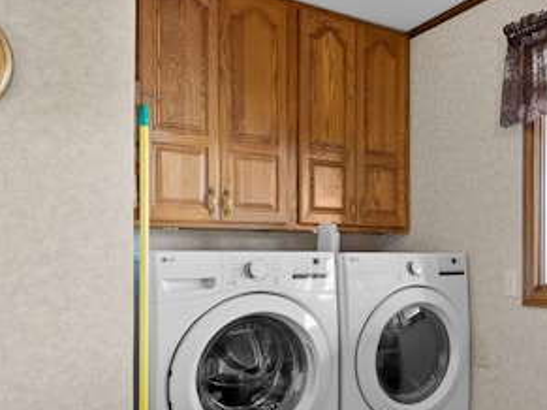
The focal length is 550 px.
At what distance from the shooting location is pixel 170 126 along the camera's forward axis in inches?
91.5

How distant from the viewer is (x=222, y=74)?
244cm

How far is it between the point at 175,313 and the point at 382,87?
1.57 m

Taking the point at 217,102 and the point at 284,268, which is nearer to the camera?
the point at 284,268

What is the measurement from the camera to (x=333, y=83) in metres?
2.66

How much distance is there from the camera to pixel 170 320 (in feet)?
6.00

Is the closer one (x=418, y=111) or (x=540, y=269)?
(x=540, y=269)

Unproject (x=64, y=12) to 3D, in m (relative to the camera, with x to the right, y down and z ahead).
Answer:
(-0.54, -0.51, 1.71)

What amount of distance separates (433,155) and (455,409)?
3.95ft

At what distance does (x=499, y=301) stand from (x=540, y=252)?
294 mm

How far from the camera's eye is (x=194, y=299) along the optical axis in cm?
187

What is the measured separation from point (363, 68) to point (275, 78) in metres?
0.48

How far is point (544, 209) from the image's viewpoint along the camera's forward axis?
2064mm

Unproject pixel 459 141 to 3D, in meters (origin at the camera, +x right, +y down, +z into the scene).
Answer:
(0.86, -0.29, 2.47)

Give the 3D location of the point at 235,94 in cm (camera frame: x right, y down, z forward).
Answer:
(-13, -45, 246)

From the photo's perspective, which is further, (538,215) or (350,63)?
(350,63)

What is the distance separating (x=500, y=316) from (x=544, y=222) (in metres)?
0.45

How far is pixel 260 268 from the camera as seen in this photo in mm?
1961

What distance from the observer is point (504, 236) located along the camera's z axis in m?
2.20

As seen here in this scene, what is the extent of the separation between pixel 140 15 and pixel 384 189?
1282mm

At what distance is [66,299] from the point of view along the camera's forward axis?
1645mm
